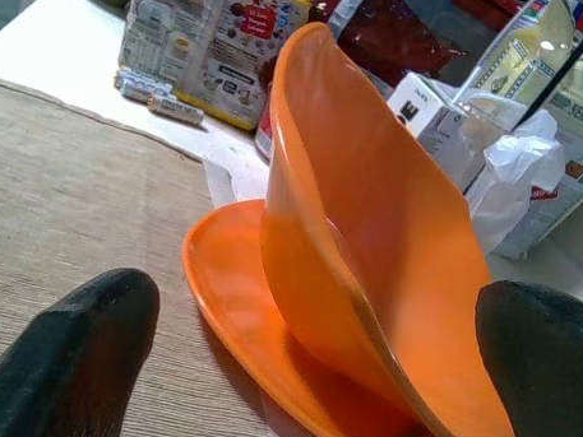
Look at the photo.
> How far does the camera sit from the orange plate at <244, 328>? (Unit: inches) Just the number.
8.4
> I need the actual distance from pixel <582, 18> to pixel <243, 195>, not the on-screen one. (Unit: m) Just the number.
0.381
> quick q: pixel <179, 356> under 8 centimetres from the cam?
No
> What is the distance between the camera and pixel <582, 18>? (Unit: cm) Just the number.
50.8
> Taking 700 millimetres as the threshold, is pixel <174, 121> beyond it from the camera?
No
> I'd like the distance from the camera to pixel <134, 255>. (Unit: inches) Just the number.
9.6
